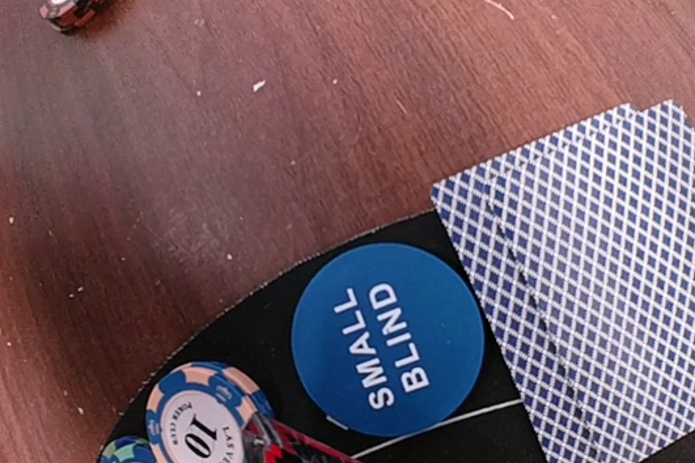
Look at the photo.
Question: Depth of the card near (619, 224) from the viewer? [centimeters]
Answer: Approximately 10.3 cm.

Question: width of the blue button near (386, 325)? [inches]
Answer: About 1.9 in across.

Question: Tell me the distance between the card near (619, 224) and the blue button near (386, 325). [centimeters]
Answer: Roughly 6.5 cm.

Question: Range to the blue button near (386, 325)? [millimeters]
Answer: It's about 109 mm away.

